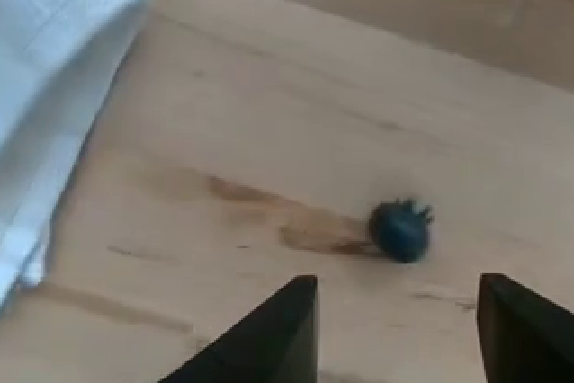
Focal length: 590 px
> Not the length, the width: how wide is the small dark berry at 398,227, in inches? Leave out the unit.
0.5
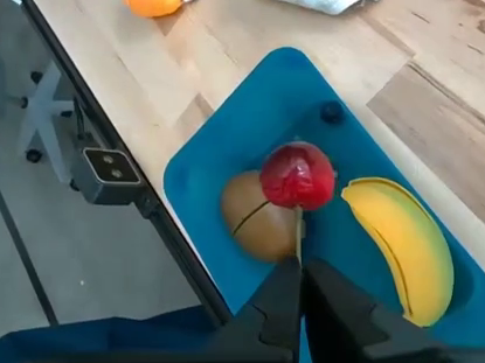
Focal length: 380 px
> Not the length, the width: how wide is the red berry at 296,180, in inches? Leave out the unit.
0.9
